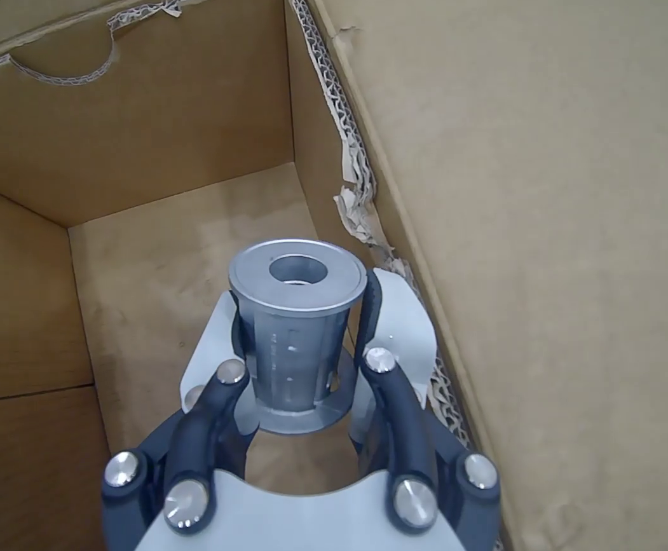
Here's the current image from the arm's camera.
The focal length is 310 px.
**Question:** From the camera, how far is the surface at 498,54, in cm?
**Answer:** It's 11.0 cm away.

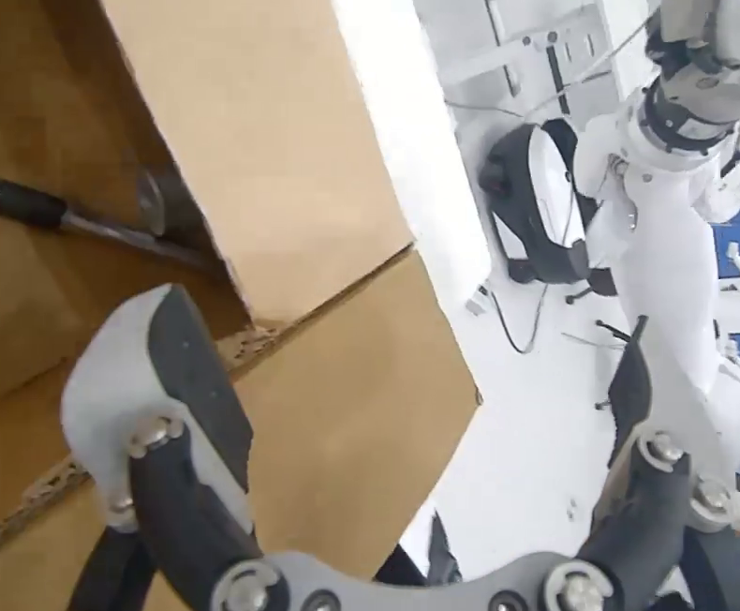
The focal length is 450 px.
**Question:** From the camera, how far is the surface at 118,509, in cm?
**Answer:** It's 8.1 cm away.

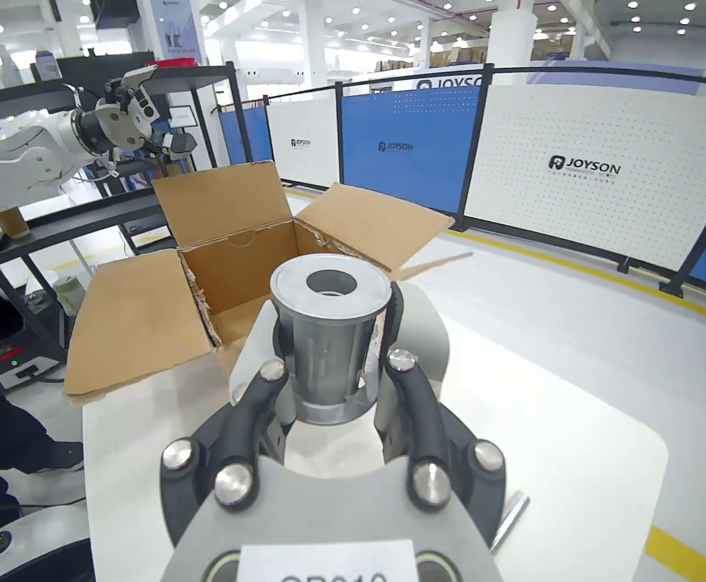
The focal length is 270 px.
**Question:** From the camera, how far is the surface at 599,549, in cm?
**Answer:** It's 21.3 cm away.

